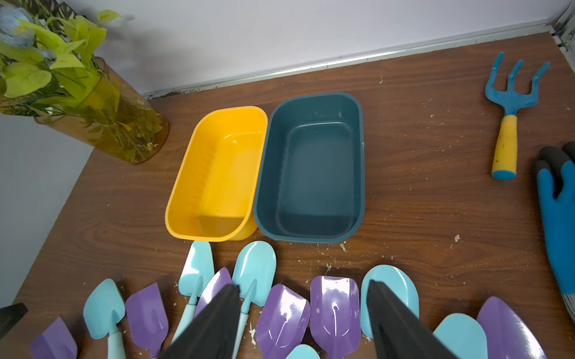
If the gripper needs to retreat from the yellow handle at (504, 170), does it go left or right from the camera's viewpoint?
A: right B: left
B
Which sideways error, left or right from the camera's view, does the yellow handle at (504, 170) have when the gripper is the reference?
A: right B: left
A
